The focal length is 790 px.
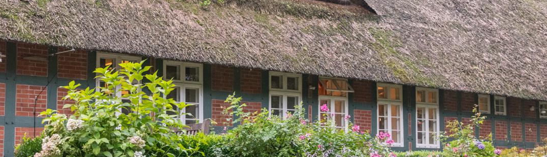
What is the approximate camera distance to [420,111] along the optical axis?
17.5 m

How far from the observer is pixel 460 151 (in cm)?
1167

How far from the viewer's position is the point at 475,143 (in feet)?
38.3

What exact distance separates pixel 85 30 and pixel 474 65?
9326mm

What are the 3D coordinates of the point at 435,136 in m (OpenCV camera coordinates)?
(3.57, 1.29, 17.53)

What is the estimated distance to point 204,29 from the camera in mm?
13291

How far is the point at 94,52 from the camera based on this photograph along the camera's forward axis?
40.6ft

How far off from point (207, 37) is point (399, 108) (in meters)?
5.61

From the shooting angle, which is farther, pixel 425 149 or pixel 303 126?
pixel 425 149

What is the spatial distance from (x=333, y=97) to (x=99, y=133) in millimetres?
8972

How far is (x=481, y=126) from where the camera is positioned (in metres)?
18.5

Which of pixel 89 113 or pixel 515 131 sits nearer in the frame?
pixel 89 113

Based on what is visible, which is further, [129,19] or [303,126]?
[129,19]

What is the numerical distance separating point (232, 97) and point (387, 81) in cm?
388

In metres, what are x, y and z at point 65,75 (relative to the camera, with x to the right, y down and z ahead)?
(-3.22, -0.05, 12.04)

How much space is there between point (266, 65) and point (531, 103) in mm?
9475

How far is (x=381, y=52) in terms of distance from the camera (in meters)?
15.9

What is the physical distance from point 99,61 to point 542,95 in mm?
10489

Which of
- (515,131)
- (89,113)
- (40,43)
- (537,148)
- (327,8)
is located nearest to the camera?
(89,113)

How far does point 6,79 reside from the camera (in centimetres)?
1142

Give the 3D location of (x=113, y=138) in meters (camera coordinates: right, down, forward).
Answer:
(-1.44, 0.54, 7.04)

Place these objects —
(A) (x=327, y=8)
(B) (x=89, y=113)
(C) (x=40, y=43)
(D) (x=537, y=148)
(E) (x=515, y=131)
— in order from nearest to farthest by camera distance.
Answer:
(B) (x=89, y=113) < (C) (x=40, y=43) < (D) (x=537, y=148) < (A) (x=327, y=8) < (E) (x=515, y=131)

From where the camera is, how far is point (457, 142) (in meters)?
12.2
